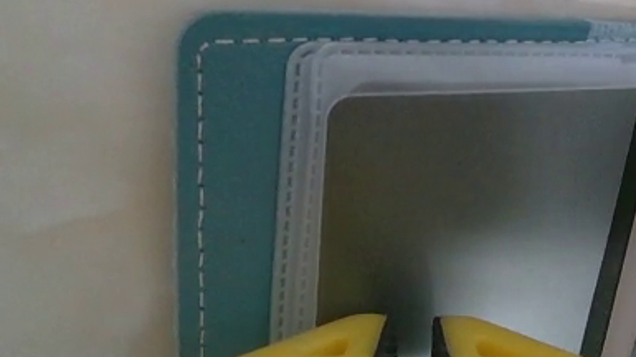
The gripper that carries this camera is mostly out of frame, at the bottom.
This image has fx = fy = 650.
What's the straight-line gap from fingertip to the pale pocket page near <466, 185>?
2.4 cm
